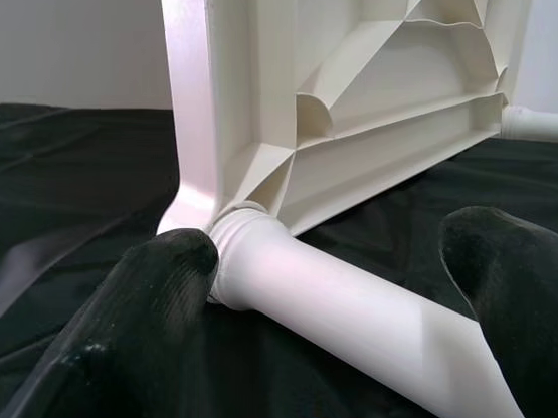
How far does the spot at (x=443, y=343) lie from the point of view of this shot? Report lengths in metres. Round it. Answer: 0.13 metres.
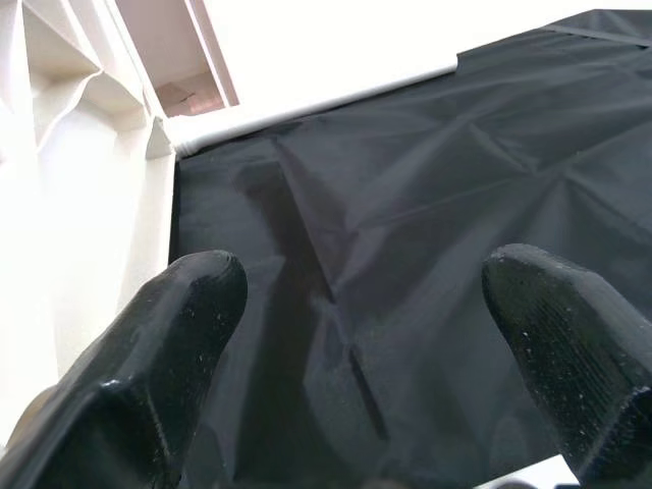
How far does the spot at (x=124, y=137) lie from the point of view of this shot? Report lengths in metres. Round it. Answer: 0.37 metres.
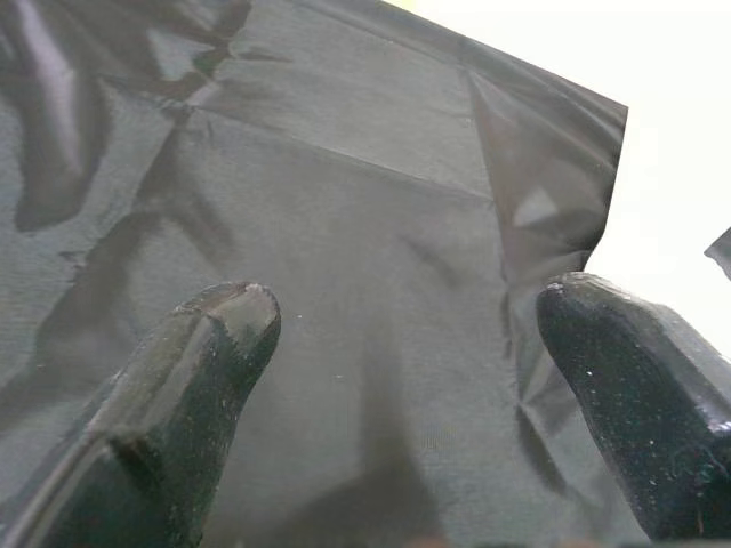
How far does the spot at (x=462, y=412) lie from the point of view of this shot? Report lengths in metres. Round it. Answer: 0.20 metres.
